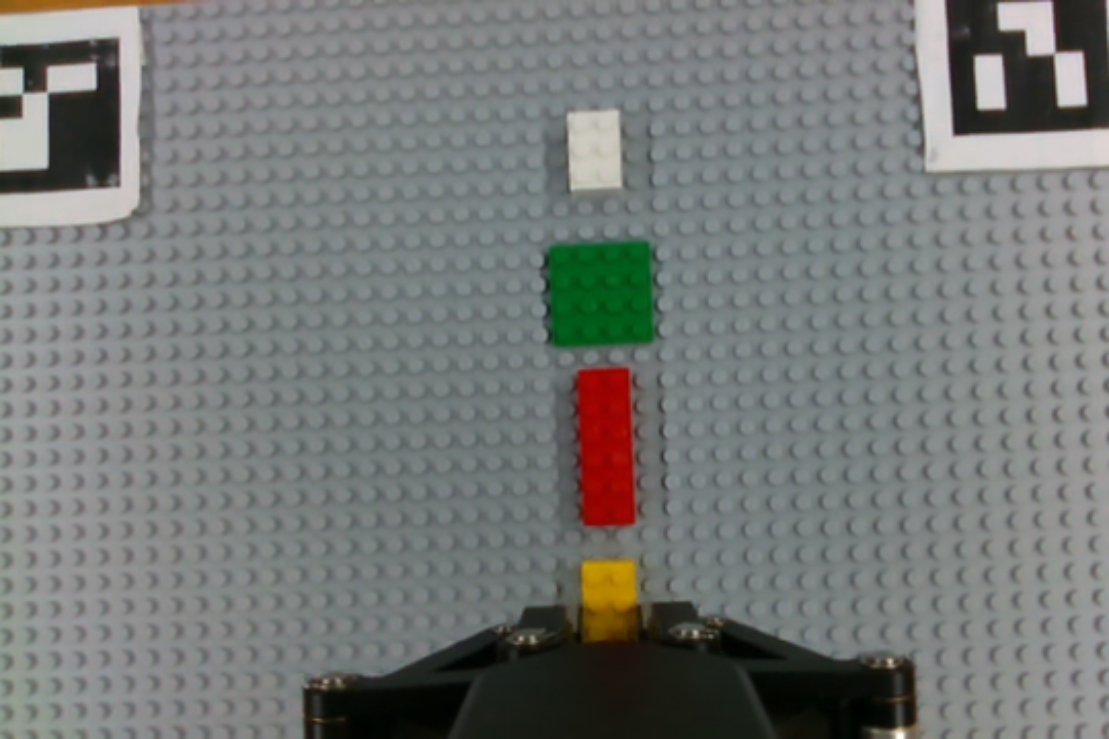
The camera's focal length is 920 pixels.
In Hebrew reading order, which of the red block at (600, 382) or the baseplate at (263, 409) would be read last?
the baseplate
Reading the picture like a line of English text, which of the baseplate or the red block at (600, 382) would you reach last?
the red block
